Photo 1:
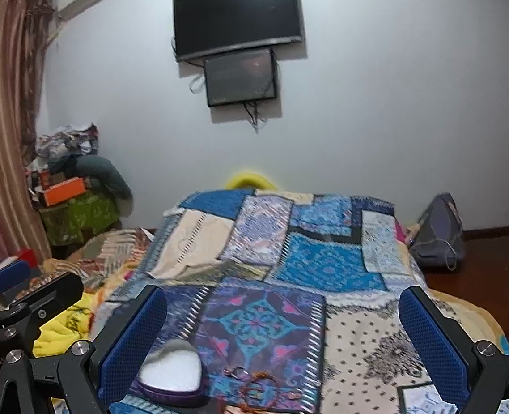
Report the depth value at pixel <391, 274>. about 2.0 ft
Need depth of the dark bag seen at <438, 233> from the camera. about 4.1 ft
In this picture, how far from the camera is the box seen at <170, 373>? about 1.0 ft
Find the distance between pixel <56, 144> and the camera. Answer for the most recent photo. about 4.9 ft
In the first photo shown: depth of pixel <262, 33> about 4.2 ft
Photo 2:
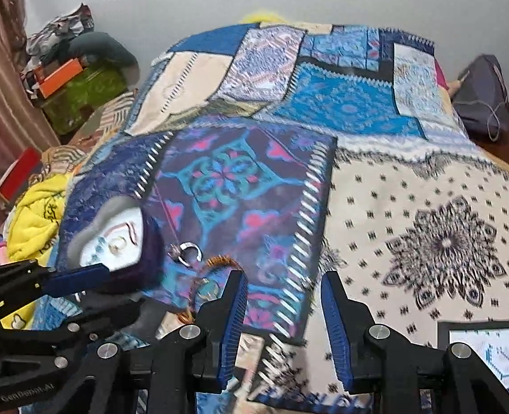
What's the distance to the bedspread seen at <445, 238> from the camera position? about 0.5 ft
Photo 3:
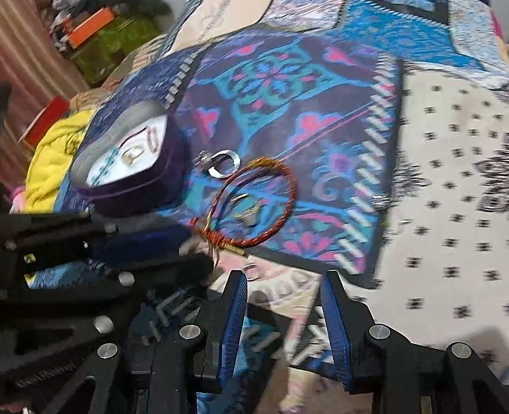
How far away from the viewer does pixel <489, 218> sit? about 0.3 ft
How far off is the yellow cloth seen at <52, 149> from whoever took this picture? about 1.6 ft
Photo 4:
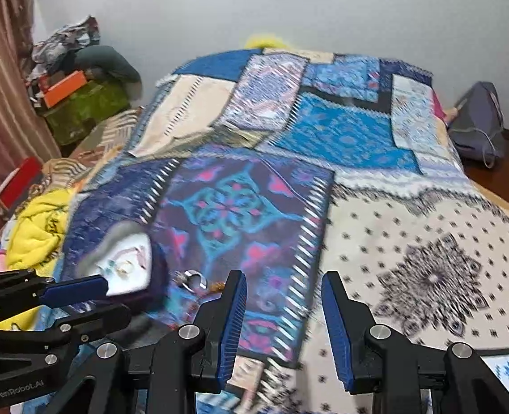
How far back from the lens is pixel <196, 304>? about 0.8 ft
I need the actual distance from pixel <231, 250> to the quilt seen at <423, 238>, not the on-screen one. about 0.6 ft
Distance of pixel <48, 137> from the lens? about 4.8 ft
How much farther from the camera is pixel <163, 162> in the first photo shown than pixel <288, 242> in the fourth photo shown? 4.8 ft
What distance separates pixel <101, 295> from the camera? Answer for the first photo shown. about 2.0 ft
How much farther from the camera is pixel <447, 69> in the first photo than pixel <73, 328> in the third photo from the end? 3.5 ft
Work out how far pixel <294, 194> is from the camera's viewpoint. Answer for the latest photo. about 1.0 ft
